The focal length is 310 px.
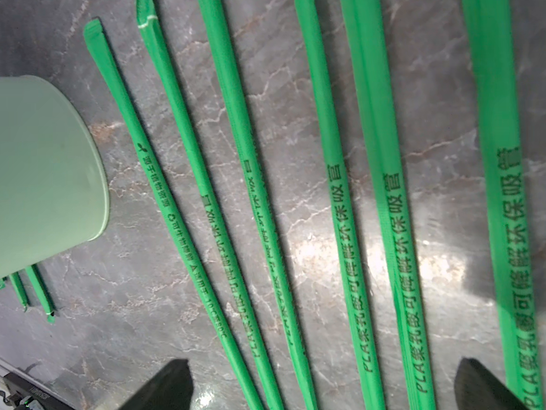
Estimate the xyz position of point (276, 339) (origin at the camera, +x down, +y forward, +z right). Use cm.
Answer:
(6.8, 17.2, 0.3)

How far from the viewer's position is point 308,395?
16.4cm

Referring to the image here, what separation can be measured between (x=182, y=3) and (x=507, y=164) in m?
0.135

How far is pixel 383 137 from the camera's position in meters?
0.101

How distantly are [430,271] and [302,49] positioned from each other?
0.090m

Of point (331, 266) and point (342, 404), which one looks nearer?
point (331, 266)

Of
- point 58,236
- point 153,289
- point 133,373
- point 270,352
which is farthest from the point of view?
point 133,373

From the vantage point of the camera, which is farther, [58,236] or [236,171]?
[58,236]

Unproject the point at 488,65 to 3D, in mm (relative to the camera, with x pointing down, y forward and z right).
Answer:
(-37, 79, 61)

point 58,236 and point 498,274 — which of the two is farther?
point 58,236

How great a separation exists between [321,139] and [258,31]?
4.5cm

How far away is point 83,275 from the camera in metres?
0.274

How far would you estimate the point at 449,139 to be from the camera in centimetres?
9.2

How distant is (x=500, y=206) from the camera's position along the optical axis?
88mm

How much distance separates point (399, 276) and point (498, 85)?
68 millimetres

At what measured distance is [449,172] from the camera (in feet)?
0.313

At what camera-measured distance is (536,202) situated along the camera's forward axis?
0.274 feet

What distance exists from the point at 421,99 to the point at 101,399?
40.6cm

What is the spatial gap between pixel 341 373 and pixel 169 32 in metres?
0.170

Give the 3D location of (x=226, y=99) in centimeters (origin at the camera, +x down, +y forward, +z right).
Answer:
(-4.1, 13.4, -1.8)

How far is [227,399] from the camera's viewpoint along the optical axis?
22.0 cm

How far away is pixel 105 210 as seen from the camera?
21.7cm

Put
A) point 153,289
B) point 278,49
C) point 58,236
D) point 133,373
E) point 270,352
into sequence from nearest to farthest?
1. point 278,49
2. point 270,352
3. point 58,236
4. point 153,289
5. point 133,373
